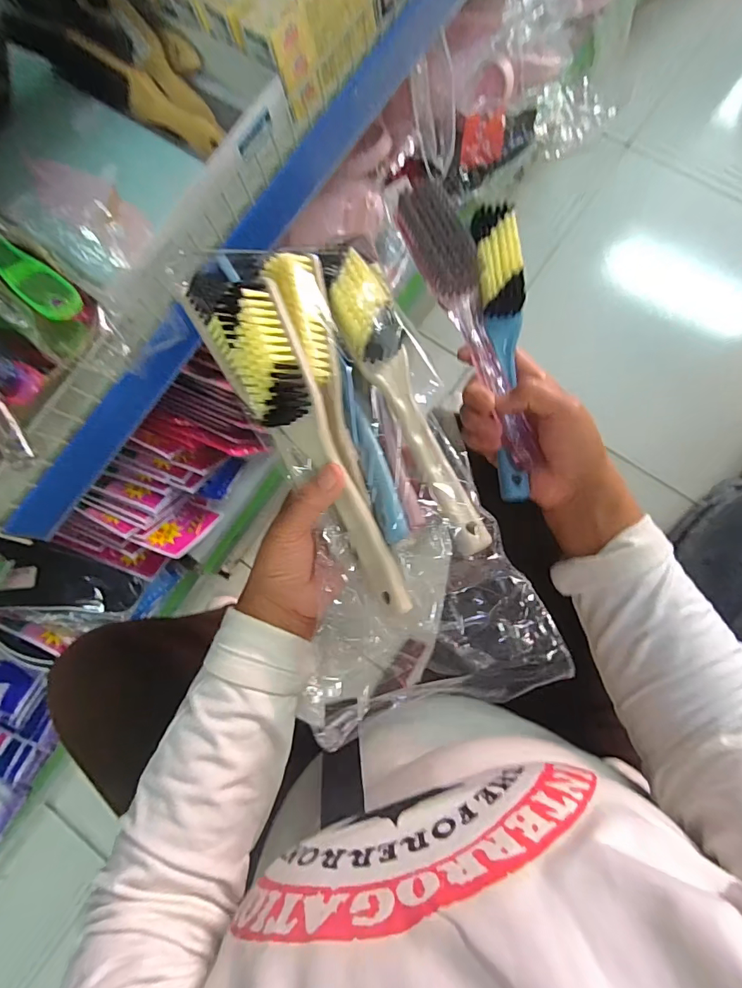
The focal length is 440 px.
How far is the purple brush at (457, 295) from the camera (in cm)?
34.2
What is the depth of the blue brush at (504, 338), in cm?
35.0
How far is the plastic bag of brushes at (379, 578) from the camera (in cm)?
29.4
